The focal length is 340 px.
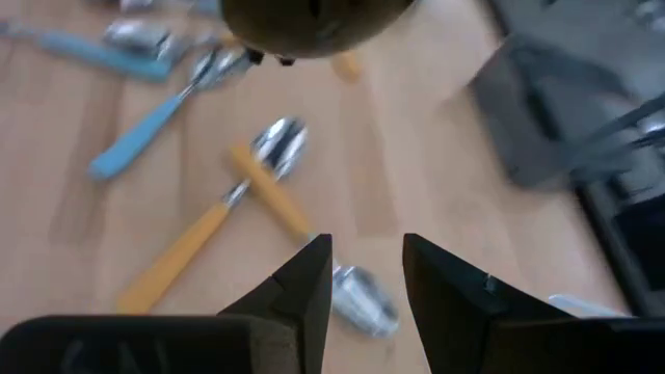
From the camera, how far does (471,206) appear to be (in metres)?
0.369

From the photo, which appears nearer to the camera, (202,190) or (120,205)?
(120,205)

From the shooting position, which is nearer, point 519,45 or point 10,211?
point 10,211

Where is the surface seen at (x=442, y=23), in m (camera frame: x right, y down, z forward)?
(0.167, -0.259, 0.524)

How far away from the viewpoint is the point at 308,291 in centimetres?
6.7

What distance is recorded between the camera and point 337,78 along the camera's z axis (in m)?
0.370

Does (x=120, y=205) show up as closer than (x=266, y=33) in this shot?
No

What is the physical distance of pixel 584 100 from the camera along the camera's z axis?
1.473ft

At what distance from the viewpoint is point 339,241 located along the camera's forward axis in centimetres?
28.3

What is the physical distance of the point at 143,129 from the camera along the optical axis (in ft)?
0.816

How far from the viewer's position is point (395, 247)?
0.996 feet

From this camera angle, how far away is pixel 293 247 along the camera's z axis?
26.4 cm

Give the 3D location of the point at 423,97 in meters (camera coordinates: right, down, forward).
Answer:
(0.110, -0.114, 0.420)

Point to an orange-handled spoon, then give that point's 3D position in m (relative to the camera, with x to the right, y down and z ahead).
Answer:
(223, 212), at (-0.081, 0.018, 0.245)

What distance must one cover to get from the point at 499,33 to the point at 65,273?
679 millimetres

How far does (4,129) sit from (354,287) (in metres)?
0.259

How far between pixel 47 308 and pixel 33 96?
0.487 ft
